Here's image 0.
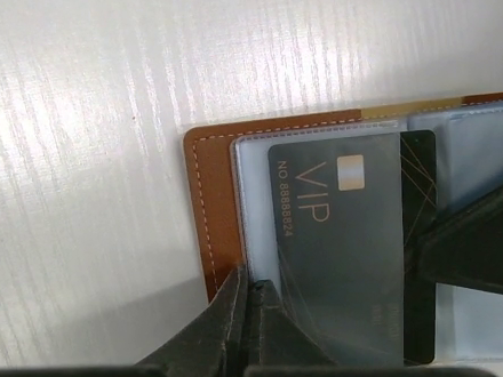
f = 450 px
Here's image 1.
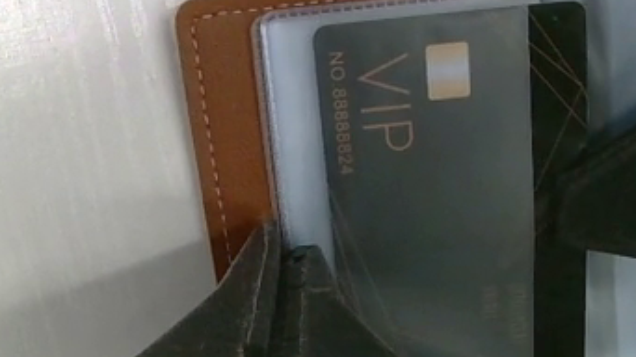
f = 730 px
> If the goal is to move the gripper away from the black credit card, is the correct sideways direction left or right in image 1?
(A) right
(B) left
B
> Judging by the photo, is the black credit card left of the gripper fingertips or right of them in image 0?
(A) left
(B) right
B
